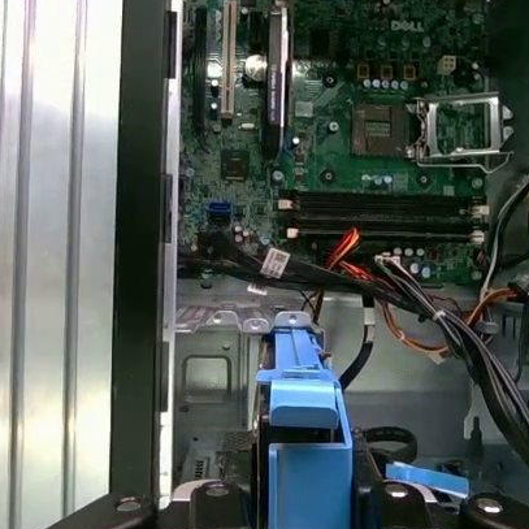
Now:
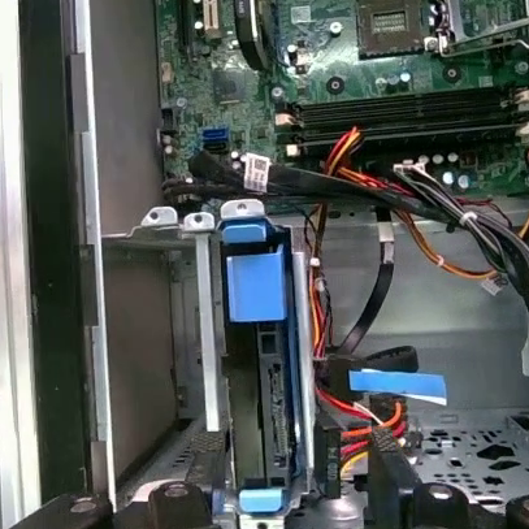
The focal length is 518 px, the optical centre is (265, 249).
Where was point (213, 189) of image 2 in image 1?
[229, 267]
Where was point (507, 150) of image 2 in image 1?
[460, 248]
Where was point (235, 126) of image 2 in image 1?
[238, 201]
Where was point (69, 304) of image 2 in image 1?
[146, 394]
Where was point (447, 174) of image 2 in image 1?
[414, 265]
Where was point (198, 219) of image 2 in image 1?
[255, 323]
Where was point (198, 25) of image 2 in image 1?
[213, 105]
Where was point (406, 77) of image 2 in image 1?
[388, 179]
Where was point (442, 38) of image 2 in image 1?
[419, 150]
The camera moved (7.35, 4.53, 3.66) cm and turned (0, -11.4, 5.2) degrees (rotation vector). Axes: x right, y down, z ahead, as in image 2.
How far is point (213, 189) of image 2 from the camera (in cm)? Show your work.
Same point in image 1: (229, 267)
Lens distortion: small
Without the rotation = (229, 267) rotated by (0, 11.4, -5.2) degrees = (334, 266)
Parallax in x = 334 - 213 = 121 px
Pixels from centre = 334 - 265 = 69 px
Depth = (focal length * move right - pixels from centre * move ahead) / parallax = (518 * 7.35 - 69 * 3.66) / 121 = (3807.3 - 252.54) / 121 = 3554.76 / 121 = 29.4 cm
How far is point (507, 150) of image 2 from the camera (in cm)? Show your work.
Same point in image 1: (460, 248)
Lens distortion: small
Without the rotation = (460, 248) rotated by (0, 11.4, -5.2) degrees = (588, 223)
Parallax in x = 588 - 507 = 81 px
Pixels from centre = 588 - 265 = 323 px
Depth = (focal length * move right - pixels from centre * move ahead) / parallax = (518 * 7.35 - 323 * 3.66) / 81 = (3807.3 - 1182.18) / 81 = 2625.12 / 81 = 32.4 cm
